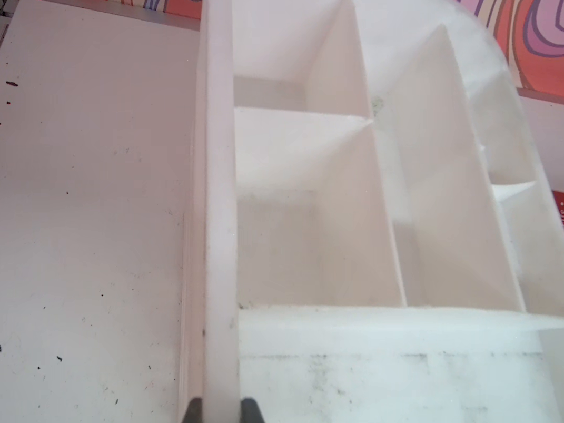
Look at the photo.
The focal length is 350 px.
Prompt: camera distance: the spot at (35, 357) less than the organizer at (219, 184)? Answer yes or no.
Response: No

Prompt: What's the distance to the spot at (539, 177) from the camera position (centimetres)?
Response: 18.3 centimetres

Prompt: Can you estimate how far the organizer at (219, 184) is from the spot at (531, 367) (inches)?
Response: 6.5 inches

